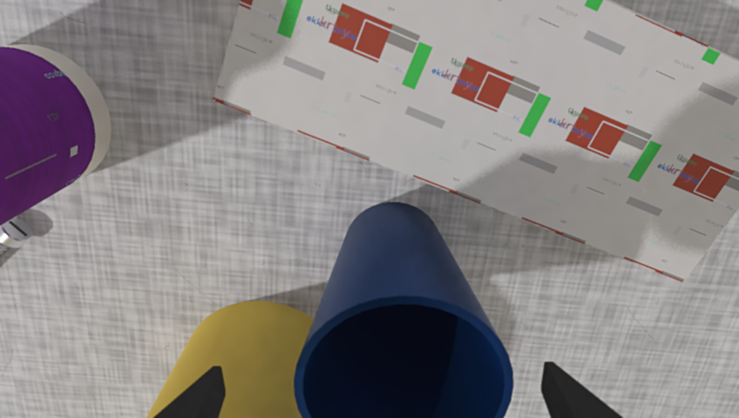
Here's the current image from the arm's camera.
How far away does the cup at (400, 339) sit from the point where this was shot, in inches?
I'd estimate 9.3 inches.
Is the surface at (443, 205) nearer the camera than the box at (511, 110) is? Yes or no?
No
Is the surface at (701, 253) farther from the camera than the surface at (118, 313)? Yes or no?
No
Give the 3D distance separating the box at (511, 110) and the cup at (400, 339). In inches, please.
Approximately 4.5 inches.
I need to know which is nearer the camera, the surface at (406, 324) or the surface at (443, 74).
The surface at (443, 74) is nearer the lens.
